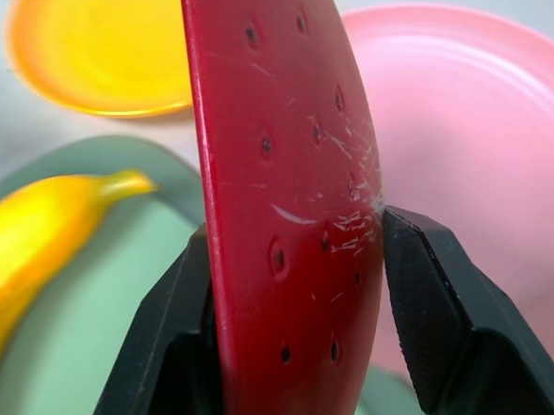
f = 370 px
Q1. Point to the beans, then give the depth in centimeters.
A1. no beans in view

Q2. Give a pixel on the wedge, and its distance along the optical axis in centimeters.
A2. column 286, row 210, 6.7 cm

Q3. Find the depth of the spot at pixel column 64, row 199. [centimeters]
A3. 17.5

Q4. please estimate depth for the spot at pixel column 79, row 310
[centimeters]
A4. 18.6

